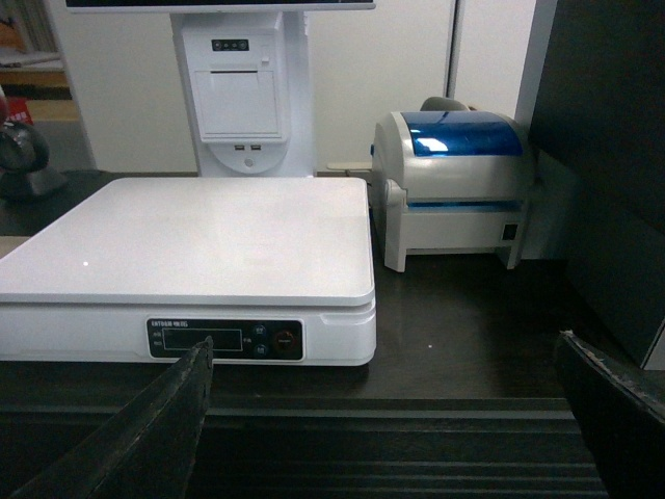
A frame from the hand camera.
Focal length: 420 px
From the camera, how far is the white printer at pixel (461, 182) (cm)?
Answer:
47.7 cm.
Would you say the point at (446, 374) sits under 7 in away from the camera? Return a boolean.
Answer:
False
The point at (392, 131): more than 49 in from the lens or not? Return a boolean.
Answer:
False
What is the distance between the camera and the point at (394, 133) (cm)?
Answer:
50.0 cm.
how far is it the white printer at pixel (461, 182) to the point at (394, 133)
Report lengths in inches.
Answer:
3.9 in.
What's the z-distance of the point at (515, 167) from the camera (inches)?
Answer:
18.7 in.
